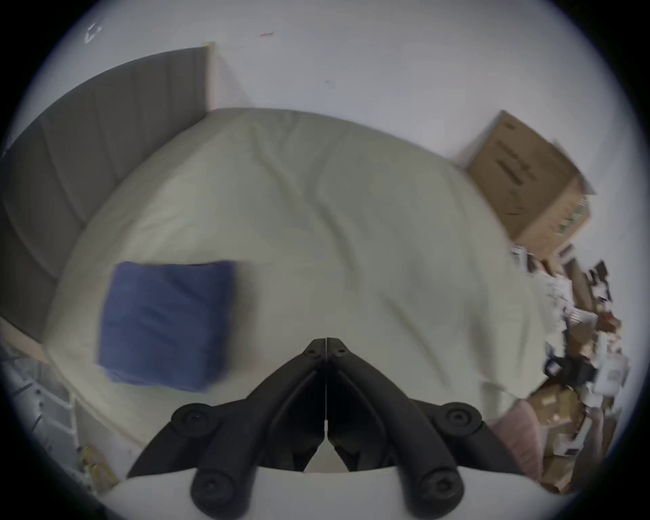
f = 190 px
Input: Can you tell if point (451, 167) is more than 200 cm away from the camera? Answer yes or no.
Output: No.
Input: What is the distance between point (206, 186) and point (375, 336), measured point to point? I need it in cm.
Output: 40.8 cm.
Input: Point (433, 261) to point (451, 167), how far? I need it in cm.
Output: 70.6 cm.
